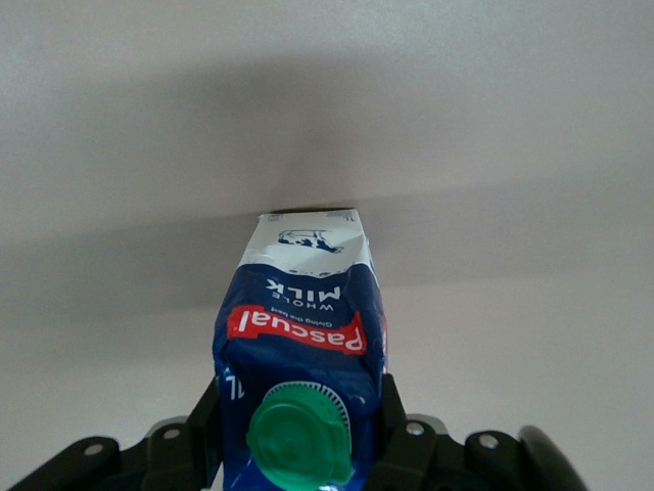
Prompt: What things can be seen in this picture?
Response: A milk carton with a screw cap, black gripper fingers and a plain pale surface are in view.

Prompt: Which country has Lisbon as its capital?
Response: Portugal

Prompt: Distance of point (453, 248) from the lens (millimetres)?
Response: Around 314mm.

Prompt: what depth is point (67, 327) at
In millimetres, please.
Response: Around 359mm.

Prompt: In this image, which is closer: the green cap at (298, 434) or point (577, 244)?
Response: The green cap at (298, 434).

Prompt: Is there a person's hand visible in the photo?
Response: No, there is no hand in view.

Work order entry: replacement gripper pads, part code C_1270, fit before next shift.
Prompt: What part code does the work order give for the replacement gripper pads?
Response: The part code given is C_1270.

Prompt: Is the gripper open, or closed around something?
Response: Closed around a carton

Prompt: What's the spatial distance between point (90, 291) and the green cap at (298, 434) (millimetres)?
Response: Around 297mm.

